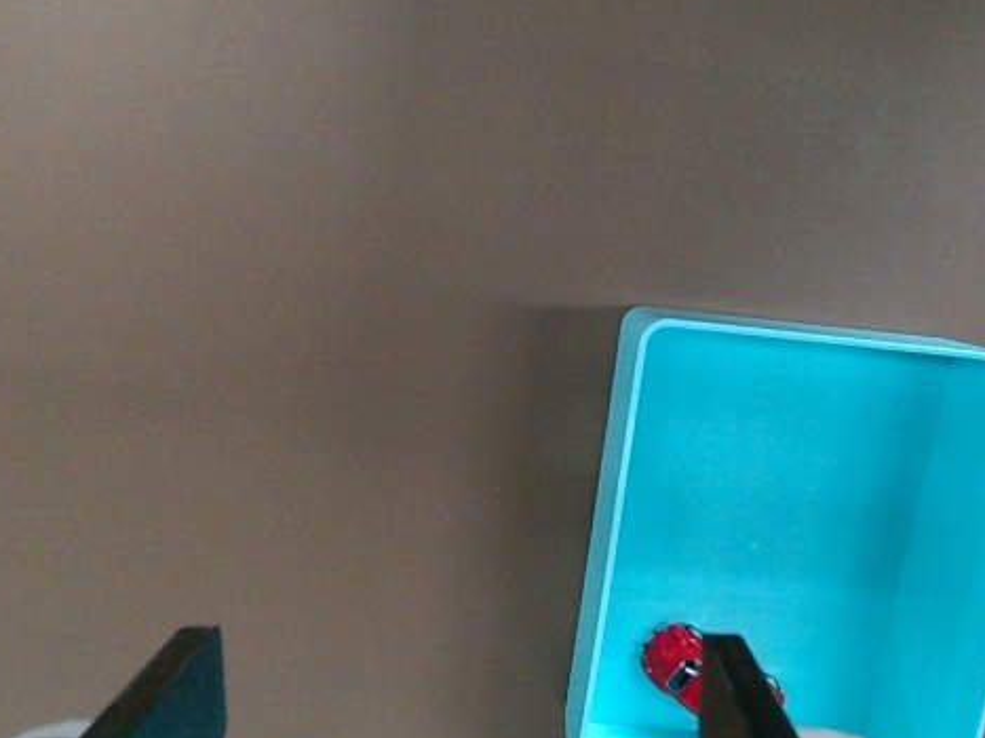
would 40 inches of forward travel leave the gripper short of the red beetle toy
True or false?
False

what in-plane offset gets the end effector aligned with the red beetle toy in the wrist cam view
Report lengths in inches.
4.6 right, 7.3 down

